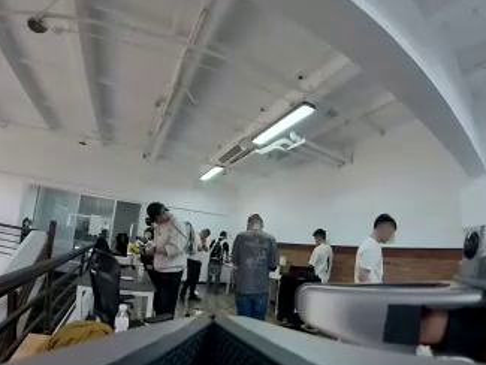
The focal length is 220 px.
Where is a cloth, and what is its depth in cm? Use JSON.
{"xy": [256, 256], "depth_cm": 231.3}
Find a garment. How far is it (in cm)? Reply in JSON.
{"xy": [322, 259], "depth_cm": 338.9}
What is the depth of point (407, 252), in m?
2.584
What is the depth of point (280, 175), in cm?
547.1
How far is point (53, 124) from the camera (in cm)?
479.6
